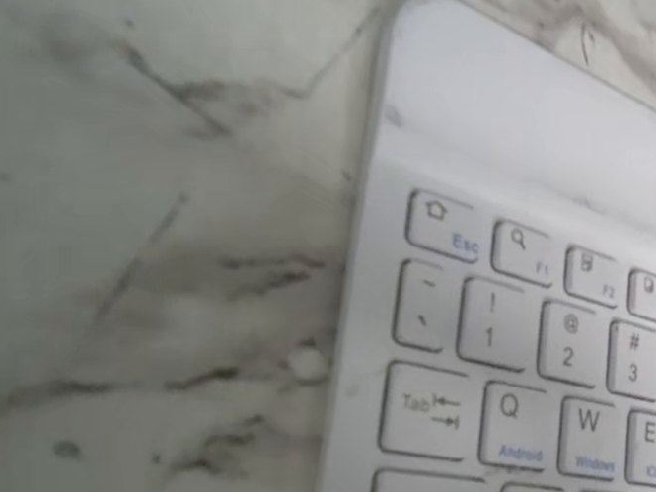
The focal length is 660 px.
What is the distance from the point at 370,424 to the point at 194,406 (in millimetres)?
25

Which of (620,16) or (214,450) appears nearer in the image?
(214,450)

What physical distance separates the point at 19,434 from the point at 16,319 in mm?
14

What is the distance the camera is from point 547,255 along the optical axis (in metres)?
0.126

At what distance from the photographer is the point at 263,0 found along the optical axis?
0.410 feet

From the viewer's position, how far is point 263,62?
122 millimetres

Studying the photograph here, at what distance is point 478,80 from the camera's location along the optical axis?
0.437 feet

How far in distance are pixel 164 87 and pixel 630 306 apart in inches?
3.50

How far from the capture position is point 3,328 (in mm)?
103

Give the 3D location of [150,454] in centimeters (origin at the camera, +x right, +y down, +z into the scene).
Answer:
(-2.3, 2.7, 10.2)

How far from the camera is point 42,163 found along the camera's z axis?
0.110m

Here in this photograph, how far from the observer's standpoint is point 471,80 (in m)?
0.133

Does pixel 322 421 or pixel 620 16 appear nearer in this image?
pixel 322 421

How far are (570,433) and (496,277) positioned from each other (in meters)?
0.031

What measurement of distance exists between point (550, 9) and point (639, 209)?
0.044 metres

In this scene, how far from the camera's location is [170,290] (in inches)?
4.29

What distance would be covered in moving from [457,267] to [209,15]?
0.052m

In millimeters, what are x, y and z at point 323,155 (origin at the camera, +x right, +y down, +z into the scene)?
(1, -13, 121)

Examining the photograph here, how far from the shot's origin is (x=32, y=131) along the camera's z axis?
0.362 ft

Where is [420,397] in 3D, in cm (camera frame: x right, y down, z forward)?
(1.5, 2.4, 11.2)

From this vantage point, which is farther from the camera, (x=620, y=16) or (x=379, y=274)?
(x=620, y=16)
